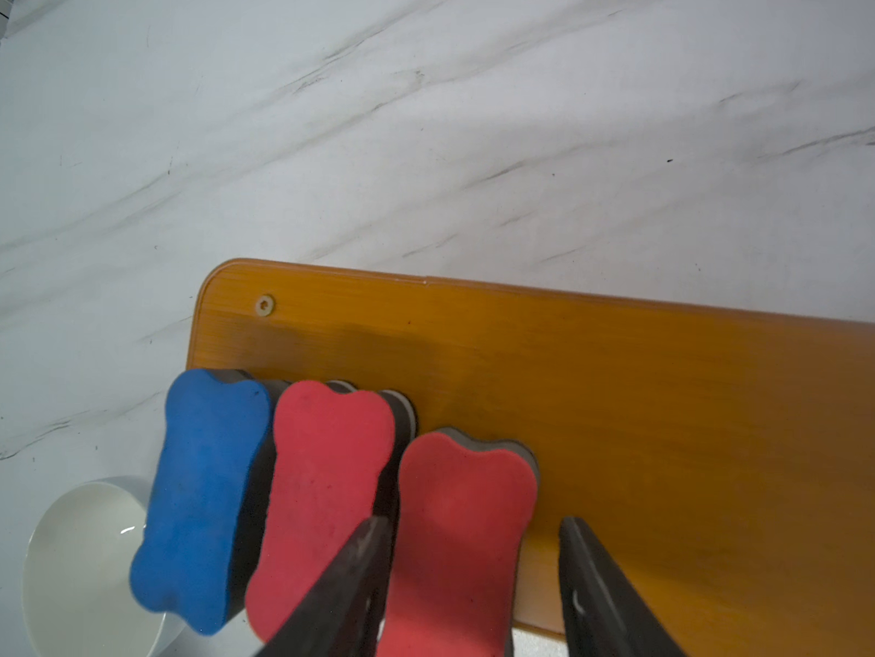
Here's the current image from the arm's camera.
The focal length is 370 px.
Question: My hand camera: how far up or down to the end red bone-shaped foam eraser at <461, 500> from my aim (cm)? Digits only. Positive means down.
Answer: -0.5

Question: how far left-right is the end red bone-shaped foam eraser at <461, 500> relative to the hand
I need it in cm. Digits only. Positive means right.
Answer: -0.4

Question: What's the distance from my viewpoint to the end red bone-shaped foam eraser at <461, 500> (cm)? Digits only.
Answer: 9.9

